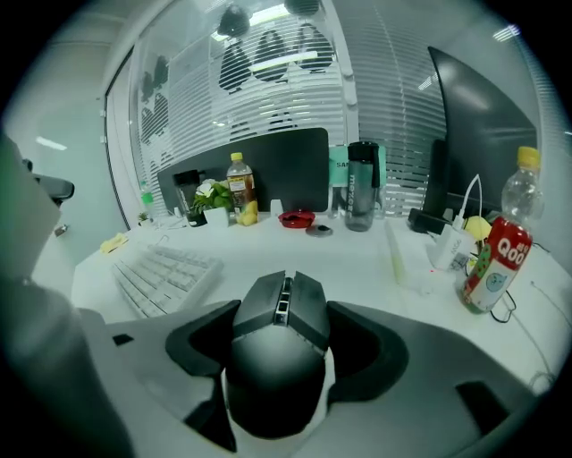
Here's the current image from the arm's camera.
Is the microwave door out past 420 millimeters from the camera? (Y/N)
I can't find the microwave door in this picture.
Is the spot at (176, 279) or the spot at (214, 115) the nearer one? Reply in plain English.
Of the spot at (176, 279) and the spot at (214, 115), the camera is closer to the spot at (176, 279).
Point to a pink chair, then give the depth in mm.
No pink chair in view, so I can't say.
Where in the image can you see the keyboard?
(165, 268)
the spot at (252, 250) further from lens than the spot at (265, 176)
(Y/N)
N.
